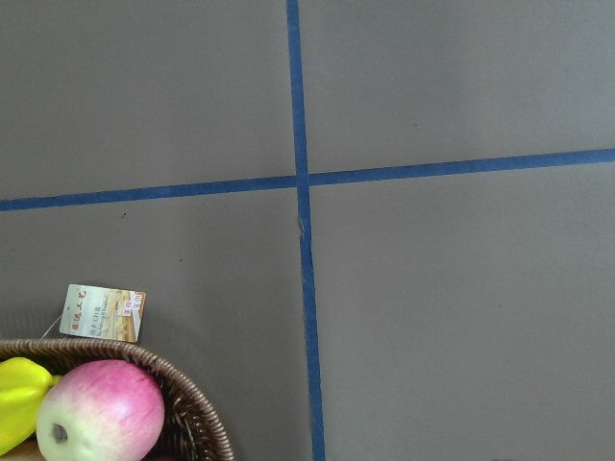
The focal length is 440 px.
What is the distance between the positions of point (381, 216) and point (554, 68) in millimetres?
179

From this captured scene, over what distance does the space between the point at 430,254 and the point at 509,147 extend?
105mm

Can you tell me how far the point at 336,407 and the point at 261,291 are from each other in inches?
4.44

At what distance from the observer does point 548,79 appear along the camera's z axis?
0.35 meters

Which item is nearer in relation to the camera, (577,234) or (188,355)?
(577,234)

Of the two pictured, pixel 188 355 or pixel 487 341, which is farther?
pixel 188 355

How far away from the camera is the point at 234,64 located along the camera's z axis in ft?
1.25

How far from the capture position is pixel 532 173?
0.35 metres

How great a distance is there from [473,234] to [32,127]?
1.305 ft

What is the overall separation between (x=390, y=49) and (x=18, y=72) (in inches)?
13.26

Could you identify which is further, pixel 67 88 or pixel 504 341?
pixel 67 88

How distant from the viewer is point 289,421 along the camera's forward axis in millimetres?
366

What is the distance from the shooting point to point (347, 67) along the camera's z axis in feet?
1.22

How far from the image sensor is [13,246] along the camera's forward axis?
40.1 cm

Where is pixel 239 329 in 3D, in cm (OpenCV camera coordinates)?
(-5.8, 8.5, 37.4)

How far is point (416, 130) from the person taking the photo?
36.2 centimetres

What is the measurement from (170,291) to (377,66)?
0.26 meters

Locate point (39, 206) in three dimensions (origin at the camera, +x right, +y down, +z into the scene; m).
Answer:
(-0.242, -0.020, 0.399)

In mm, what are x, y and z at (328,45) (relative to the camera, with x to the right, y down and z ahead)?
(16, -154, 373)

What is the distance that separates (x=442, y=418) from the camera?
0.35 m

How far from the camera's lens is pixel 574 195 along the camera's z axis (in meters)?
0.34
